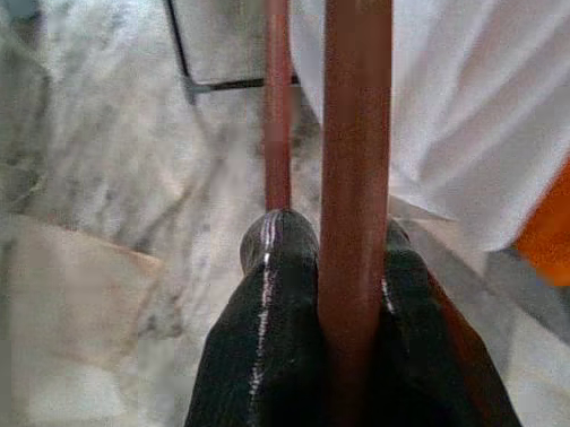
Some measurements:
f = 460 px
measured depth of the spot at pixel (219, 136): 93.5 cm
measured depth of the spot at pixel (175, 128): 95.1 cm
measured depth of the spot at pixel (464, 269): 80.2 cm
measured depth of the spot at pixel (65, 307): 82.5 cm
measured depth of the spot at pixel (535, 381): 72.8 cm
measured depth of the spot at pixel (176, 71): 101.7 cm
